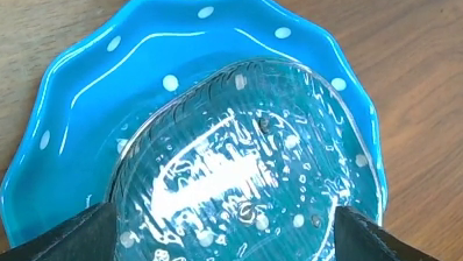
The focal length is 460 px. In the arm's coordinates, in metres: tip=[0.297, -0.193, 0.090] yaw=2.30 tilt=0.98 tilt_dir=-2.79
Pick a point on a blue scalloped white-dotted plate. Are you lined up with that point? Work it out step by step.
Blue scalloped white-dotted plate: at (170, 37)
Spot straight below the gripper: (177, 203)
Offset right in the image ≈ 0.005 m
Offset up in the image ≈ 0.075 m
Image right, in the arm's axes = (cos(yaw), sin(yaw)) = (cos(2.30), sin(2.30)) = (-0.666, 0.746)
Image up, in the arm's axes = (-sin(yaw), cos(yaw)) = (-0.746, -0.666)
Move = offset right × image right + offset up × image up = 0.005 × (-0.666, 0.746) + 0.075 × (-0.746, -0.666) = (-0.059, -0.046) m
Target = tip + move = (0.297, -0.193) + (-0.059, -0.046) = (0.238, -0.239) m
Distance to move = √((-0.059)² + (-0.046)²) = 0.075 m
Lined up (within 0.02 m)? 0.075 ≥ 0.02, so no
